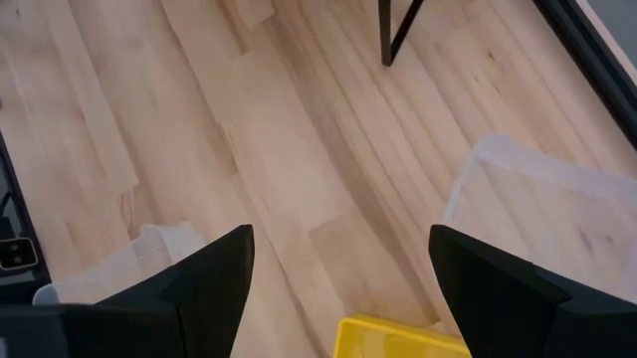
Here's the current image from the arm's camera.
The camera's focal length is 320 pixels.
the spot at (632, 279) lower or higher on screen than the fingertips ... Lower.
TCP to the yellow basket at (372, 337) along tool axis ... 7.0 in.
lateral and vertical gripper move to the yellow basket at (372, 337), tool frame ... 2.1 in right, 9.2 in down.
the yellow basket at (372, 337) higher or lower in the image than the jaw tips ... Lower.
